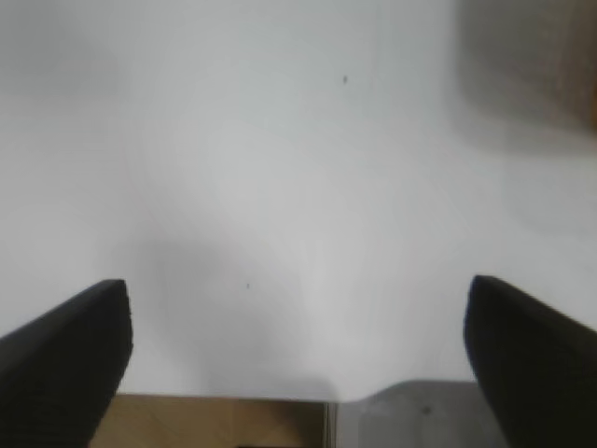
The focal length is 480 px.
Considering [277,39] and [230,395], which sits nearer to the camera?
[277,39]

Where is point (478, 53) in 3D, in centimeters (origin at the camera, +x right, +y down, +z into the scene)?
(11.2, -10.2, 31.3)

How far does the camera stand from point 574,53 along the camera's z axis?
0.314 meters

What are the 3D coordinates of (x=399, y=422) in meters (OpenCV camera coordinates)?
(0.072, 0.160, 0.369)

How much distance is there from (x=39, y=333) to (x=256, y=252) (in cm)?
24.7

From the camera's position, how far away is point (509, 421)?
0.104 metres

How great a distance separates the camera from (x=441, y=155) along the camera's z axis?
32.6 cm

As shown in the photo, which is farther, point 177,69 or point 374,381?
point 374,381

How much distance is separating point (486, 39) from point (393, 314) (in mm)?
195

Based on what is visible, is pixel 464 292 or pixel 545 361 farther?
pixel 464 292

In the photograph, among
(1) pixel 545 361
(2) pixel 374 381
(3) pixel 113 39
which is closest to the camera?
(1) pixel 545 361

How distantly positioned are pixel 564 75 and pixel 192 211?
262mm

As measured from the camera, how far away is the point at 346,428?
1.211ft

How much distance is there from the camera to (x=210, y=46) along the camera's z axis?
306 mm

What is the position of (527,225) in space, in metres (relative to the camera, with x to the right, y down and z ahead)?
(0.155, 0.010, 0.337)

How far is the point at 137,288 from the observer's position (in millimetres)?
339

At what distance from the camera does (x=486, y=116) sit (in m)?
0.321

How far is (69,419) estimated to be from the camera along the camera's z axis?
9.5 centimetres

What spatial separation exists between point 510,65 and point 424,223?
0.381ft

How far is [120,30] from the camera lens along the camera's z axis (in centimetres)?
30.3

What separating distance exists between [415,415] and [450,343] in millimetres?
64

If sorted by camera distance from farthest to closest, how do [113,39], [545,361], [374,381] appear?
[374,381]
[113,39]
[545,361]

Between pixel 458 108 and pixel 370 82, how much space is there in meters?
0.061
